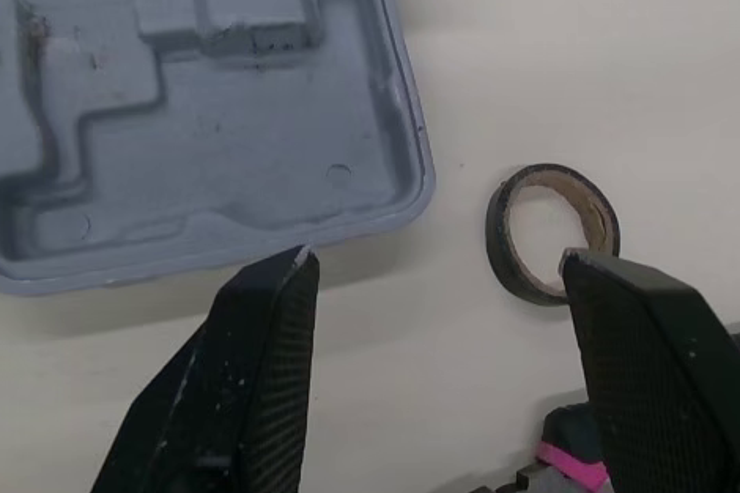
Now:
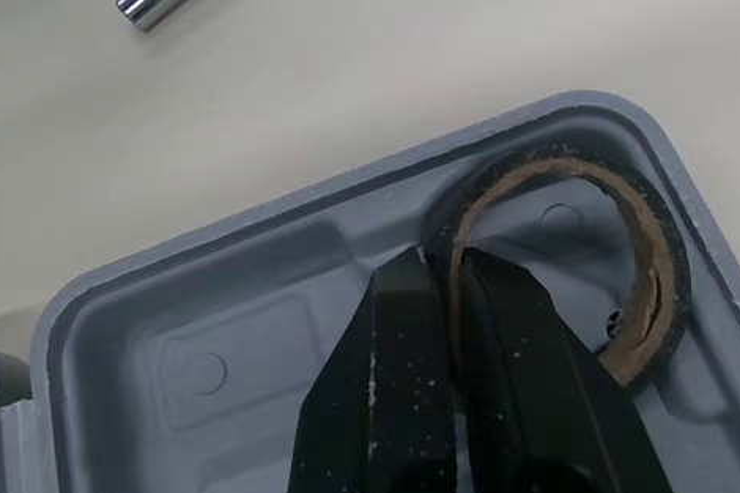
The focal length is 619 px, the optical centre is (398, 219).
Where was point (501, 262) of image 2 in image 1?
on the gripper
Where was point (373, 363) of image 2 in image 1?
on the gripper
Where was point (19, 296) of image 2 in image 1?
out of view
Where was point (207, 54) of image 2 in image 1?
out of view
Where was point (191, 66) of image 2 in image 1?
out of view
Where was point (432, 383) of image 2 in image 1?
on the gripper
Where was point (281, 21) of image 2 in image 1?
out of view
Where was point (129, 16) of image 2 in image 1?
out of view
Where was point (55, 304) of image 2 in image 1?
out of view
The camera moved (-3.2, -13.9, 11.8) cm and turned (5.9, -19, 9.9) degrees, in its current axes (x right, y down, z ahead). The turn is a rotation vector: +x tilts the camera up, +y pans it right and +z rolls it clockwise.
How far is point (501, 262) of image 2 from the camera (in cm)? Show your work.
Same point in image 1: it moves with the camera, so can't triangulate
Depth ≈ 9.7 cm
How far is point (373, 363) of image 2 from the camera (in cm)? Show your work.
Same point in image 1: it moves with the camera, so can't triangulate
Depth ≈ 6.7 cm
